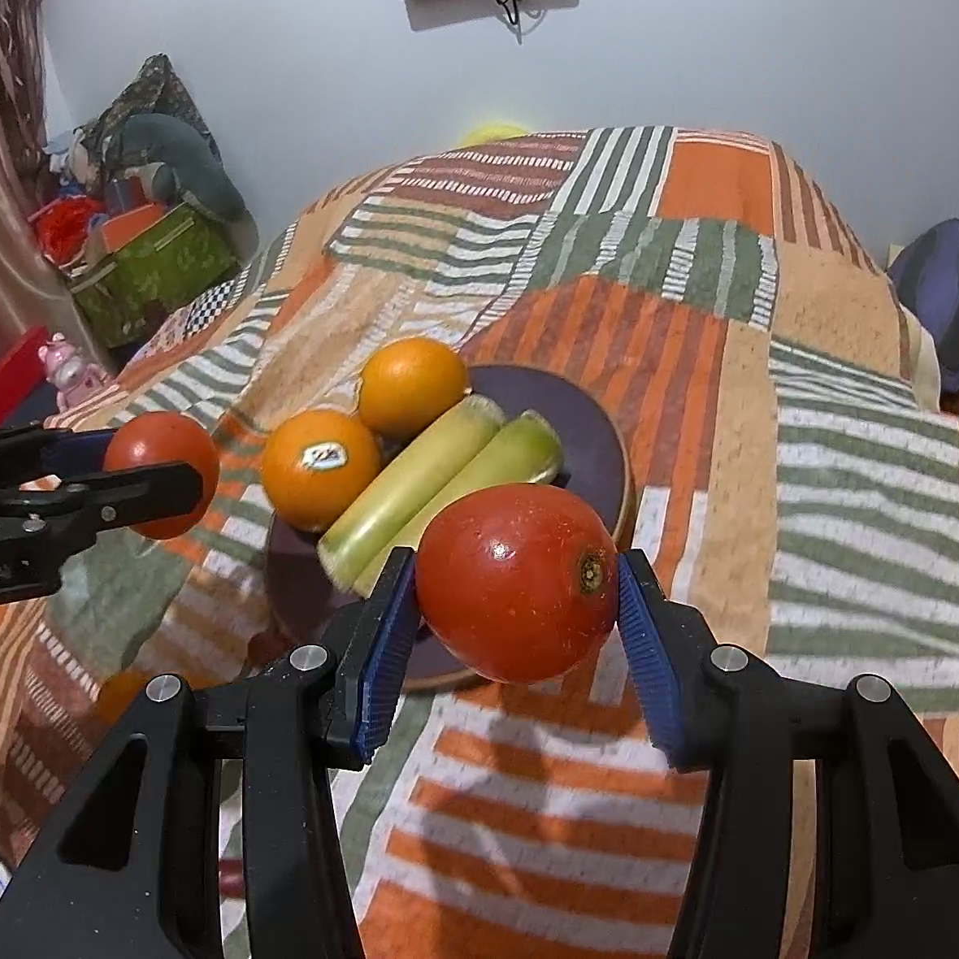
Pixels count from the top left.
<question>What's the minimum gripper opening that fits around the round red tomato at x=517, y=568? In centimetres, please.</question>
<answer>Probably around 4.3 cm.</answer>
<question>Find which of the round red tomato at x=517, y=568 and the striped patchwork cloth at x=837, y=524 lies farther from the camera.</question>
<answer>The striped patchwork cloth is the farther one.</answer>
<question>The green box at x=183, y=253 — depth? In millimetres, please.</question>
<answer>About 1237 mm from the camera.</answer>
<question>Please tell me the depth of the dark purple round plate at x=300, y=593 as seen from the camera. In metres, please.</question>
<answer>It's roughly 0.225 m from the lens.</answer>
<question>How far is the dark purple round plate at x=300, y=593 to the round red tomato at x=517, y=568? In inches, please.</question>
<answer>I get 6.9 in.</answer>
